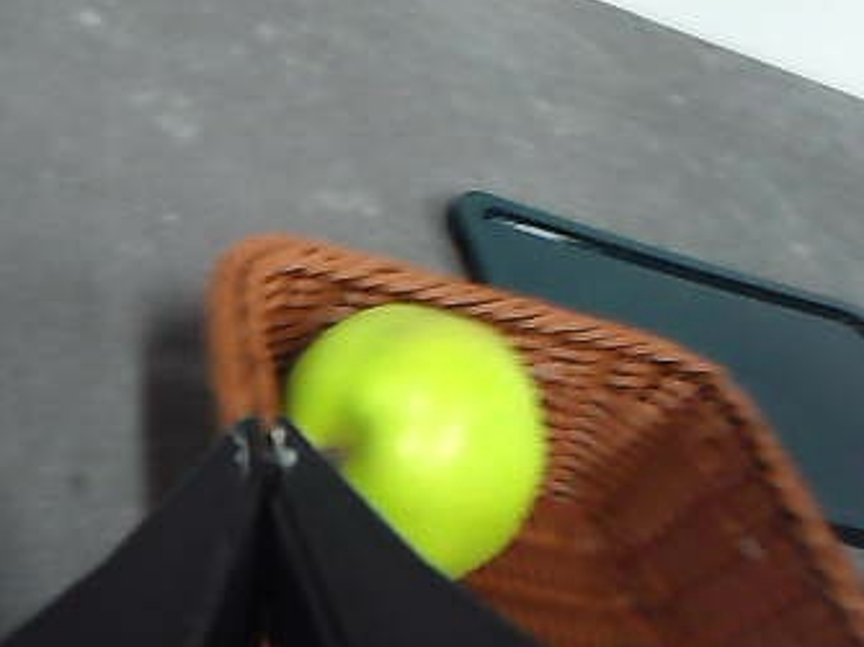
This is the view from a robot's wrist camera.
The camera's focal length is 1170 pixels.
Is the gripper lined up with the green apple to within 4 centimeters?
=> no
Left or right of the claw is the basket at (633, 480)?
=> right
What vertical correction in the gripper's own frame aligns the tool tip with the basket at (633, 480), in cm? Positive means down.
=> 14.6
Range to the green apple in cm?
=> 28.0
